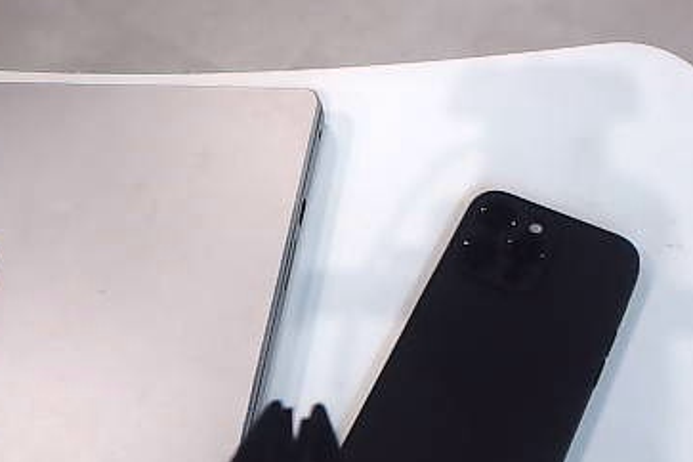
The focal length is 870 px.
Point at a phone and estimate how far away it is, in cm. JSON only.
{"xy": [495, 394], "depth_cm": 35.3}
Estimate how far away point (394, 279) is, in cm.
39.9
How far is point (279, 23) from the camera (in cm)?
144.5
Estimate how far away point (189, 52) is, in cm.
144.5
